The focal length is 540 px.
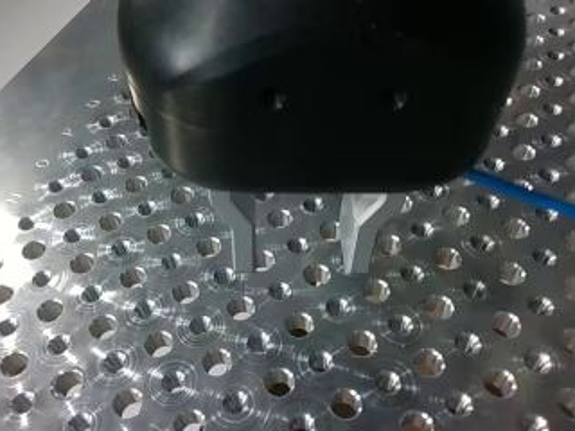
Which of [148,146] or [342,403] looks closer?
[342,403]

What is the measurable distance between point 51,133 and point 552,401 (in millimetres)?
214

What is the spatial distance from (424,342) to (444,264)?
0.032m

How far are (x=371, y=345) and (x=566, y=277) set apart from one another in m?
0.070

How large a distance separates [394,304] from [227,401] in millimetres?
61

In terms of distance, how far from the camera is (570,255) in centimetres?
18.9

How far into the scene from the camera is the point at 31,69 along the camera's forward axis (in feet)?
0.874

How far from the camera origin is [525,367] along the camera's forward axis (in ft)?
0.537

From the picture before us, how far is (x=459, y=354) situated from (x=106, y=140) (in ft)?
0.534

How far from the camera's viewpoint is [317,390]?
0.160 meters

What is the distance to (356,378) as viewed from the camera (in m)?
0.162

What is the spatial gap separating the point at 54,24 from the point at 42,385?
21.6cm

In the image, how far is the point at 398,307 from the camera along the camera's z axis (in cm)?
17.7

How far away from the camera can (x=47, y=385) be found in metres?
0.162

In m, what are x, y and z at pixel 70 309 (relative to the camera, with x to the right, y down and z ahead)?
(-0.072, 0.032, 0.179)

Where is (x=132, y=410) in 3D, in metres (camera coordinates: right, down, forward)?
(-0.046, 0.057, 0.157)

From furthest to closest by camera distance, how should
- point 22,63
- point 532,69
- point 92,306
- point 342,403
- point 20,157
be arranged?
point 22,63 > point 532,69 > point 20,157 > point 92,306 > point 342,403

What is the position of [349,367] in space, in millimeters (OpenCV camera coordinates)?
(19, 46, 164)

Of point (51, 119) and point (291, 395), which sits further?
point (51, 119)

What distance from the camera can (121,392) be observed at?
16.0cm

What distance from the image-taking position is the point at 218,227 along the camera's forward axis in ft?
0.657

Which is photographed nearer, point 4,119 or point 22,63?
point 4,119

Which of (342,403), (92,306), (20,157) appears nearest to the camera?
(342,403)
